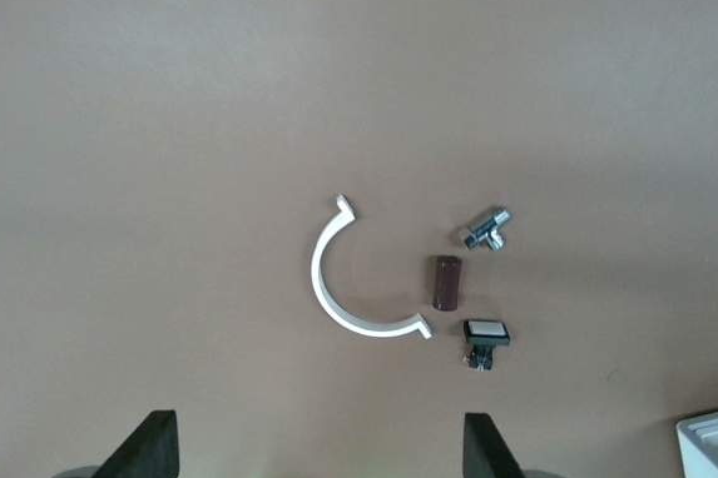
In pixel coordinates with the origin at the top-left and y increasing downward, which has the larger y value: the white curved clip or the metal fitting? the white curved clip
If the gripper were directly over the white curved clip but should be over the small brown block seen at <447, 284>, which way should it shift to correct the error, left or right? right
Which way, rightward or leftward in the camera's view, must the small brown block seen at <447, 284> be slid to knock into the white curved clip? leftward
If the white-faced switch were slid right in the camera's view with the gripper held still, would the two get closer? no
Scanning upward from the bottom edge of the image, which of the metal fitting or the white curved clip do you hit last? the metal fitting
